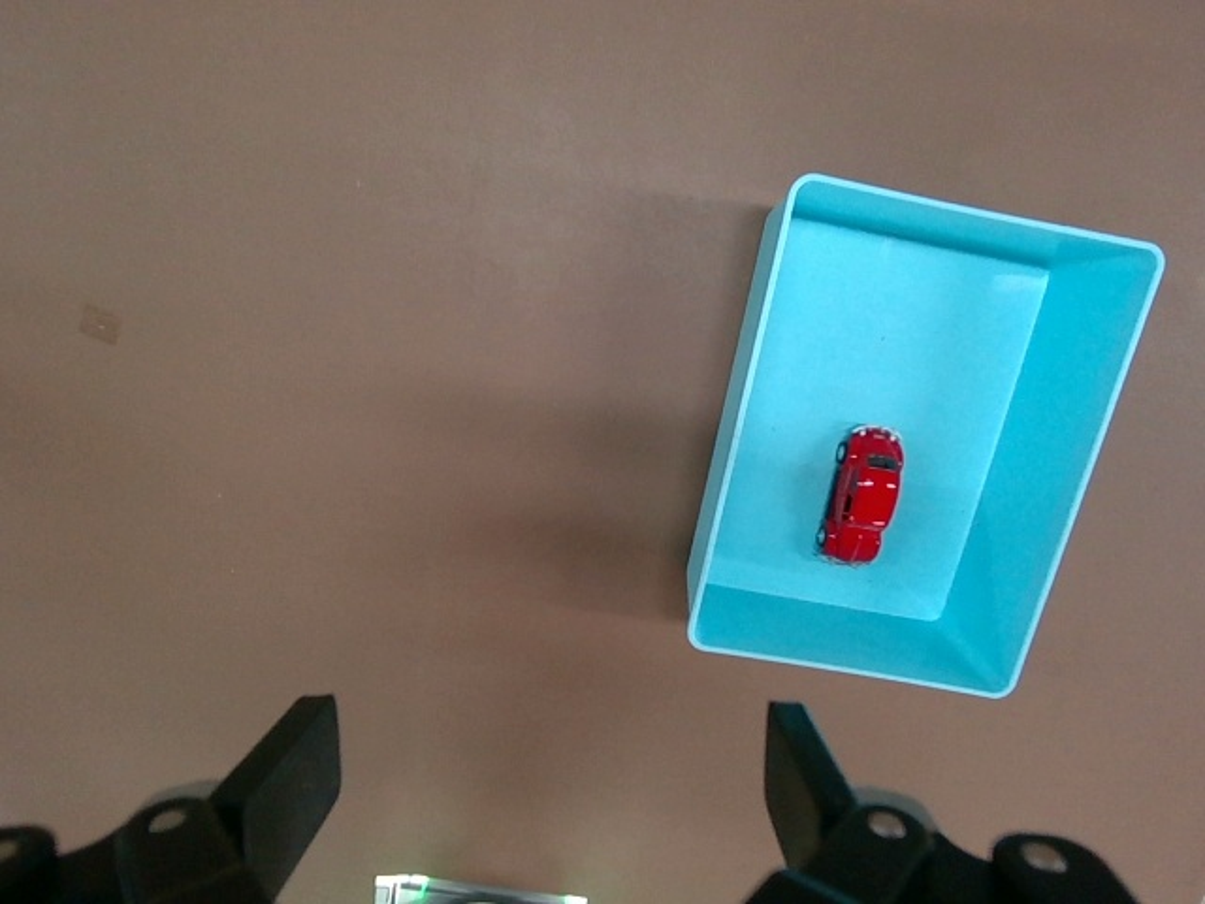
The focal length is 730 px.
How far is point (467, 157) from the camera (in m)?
0.532
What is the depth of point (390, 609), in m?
0.609
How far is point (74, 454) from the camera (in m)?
0.578
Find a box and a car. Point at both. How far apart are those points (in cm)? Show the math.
Box: at (972, 330), depth ≈ 56.2 cm
Car: at (863, 498), depth ≈ 55.3 cm
Gap across the image ≈ 15.7 cm
Depth gap = 56.2 − 55.3 = 0.9 cm
Total distance = √(gap across the image² + depth gap²) = √(15.7² + 0.9²) = 15.7 cm
